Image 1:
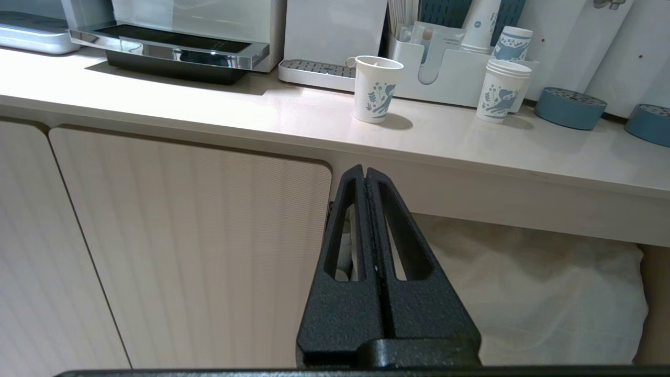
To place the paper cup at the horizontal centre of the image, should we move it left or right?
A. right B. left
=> B. left
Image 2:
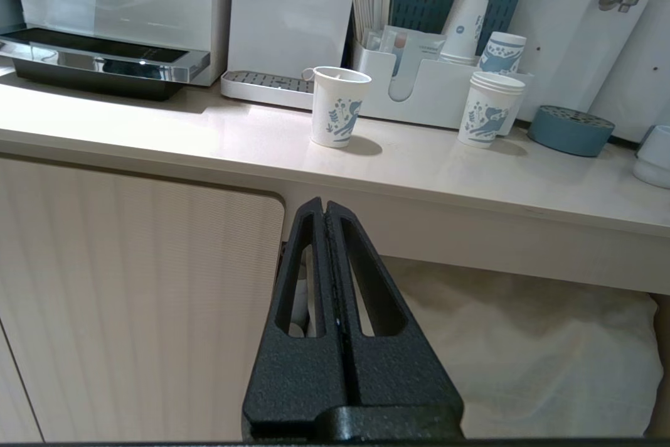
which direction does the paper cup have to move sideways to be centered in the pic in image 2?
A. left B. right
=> A. left
